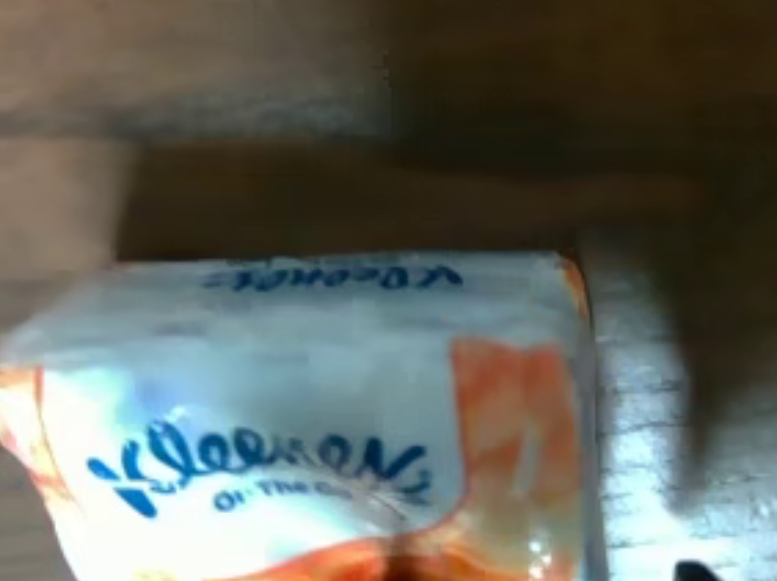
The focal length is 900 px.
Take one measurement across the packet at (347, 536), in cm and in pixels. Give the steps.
Real size ≈ 5.2 cm
Opposite edges: (59, 536), (596, 536)
Size in the image = 596 − 59 = 537 px
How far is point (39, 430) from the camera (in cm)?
8.0
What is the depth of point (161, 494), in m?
0.081
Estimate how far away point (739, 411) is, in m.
0.099
